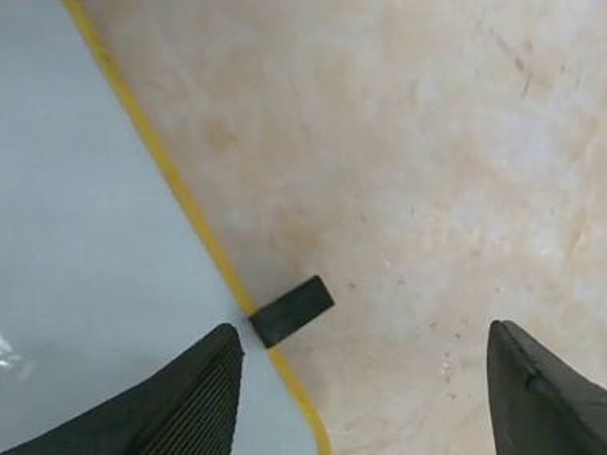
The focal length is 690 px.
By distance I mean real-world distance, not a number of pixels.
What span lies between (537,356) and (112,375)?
138 mm

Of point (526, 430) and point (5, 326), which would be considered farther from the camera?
point (5, 326)

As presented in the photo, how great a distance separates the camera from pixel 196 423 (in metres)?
0.108

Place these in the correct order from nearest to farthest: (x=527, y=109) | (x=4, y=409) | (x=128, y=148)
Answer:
1. (x=4, y=409)
2. (x=128, y=148)
3. (x=527, y=109)

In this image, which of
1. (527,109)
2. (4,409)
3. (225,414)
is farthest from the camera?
(527,109)

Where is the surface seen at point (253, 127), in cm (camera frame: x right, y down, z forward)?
(-1.8, -3.8, 26.8)

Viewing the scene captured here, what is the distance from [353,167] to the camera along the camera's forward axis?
0.880 ft

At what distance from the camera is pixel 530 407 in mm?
102

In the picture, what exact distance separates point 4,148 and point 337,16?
12.7cm

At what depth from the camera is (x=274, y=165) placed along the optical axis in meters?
0.269

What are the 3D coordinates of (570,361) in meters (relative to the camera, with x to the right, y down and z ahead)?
(0.110, 0.055, 0.273)

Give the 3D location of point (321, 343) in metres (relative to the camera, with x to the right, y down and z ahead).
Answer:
(0.008, 0.046, 0.275)

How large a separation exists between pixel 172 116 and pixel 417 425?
0.156 metres

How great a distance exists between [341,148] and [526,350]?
160 mm

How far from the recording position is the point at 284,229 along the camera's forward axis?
271mm

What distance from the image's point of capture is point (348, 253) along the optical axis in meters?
0.272

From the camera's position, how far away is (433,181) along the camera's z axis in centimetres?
26.8

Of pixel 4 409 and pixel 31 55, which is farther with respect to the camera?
pixel 31 55

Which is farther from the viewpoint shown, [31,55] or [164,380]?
[31,55]

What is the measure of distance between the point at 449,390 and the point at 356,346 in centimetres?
4.2

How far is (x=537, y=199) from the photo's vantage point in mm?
267

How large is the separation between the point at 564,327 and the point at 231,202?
142 mm

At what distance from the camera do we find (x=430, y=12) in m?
0.262
